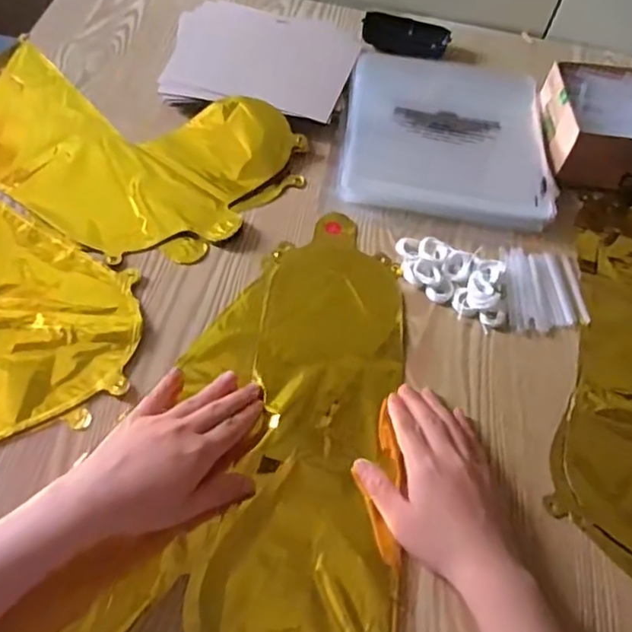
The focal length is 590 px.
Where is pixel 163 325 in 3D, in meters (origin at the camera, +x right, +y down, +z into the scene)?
(-0.133, 0.007, 0.514)

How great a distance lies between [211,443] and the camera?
42.7 centimetres

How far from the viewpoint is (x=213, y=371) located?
0.499 meters

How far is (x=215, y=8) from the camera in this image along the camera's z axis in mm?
737

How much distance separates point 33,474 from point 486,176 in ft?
1.647

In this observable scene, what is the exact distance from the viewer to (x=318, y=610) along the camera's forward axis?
405mm

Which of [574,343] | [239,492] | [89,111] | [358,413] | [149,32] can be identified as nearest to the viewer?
[239,492]

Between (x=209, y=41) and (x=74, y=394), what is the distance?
0.461 metres

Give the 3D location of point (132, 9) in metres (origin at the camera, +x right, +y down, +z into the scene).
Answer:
(-0.245, -0.411, 0.760)

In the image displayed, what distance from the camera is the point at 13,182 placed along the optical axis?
1.926 feet

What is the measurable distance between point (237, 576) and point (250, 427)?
0.105 metres

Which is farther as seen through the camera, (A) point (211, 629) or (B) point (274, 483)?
(B) point (274, 483)

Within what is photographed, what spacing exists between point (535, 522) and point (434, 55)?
0.561 m

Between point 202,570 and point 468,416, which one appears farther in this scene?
point 468,416

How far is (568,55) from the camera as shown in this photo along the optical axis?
798 mm

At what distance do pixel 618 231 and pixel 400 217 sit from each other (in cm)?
23.0

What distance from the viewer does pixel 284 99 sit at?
0.664 meters

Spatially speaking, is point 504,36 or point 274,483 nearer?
point 274,483

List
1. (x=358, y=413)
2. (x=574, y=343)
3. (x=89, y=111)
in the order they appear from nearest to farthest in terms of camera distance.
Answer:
1. (x=358, y=413)
2. (x=574, y=343)
3. (x=89, y=111)

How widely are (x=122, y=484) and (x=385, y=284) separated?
28.9 centimetres

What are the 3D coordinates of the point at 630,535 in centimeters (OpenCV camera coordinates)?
(23.0, 15.9, 45.7)

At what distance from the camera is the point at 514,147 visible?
0.637 metres

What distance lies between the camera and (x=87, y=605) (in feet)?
1.332
